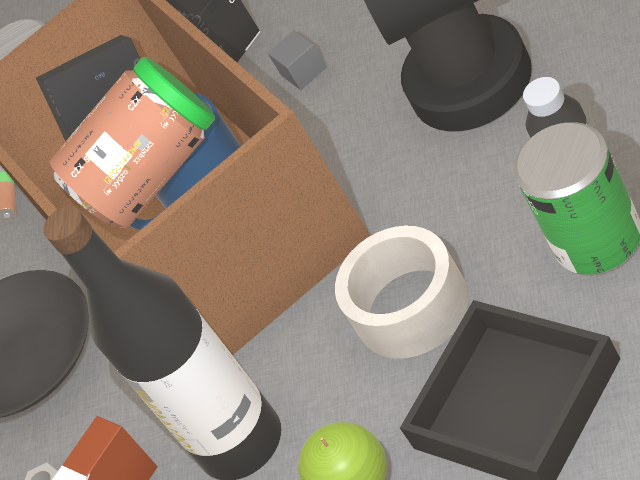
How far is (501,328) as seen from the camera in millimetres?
1521

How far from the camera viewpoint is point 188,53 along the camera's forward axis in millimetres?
1718

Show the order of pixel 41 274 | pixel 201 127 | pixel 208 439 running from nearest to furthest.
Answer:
pixel 208 439 → pixel 201 127 → pixel 41 274

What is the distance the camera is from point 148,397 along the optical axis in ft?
4.80

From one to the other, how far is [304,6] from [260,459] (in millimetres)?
517

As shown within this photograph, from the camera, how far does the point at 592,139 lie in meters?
1.46

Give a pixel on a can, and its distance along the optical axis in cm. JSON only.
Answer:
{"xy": [578, 198], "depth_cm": 145.0}

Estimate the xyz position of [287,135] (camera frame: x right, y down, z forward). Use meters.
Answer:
(-0.026, -0.084, 1.533)

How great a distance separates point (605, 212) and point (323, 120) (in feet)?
1.20

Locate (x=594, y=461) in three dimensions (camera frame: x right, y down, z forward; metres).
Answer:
(0.204, 0.164, 1.424)

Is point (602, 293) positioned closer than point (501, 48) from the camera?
Yes

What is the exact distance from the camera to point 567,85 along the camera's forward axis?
65.40 inches

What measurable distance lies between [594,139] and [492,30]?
0.836ft

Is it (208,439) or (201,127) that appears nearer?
(208,439)

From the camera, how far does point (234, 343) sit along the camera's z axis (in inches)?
63.81

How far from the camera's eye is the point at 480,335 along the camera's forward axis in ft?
5.01

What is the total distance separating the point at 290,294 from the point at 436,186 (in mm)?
157

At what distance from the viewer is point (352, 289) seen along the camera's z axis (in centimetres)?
156.7
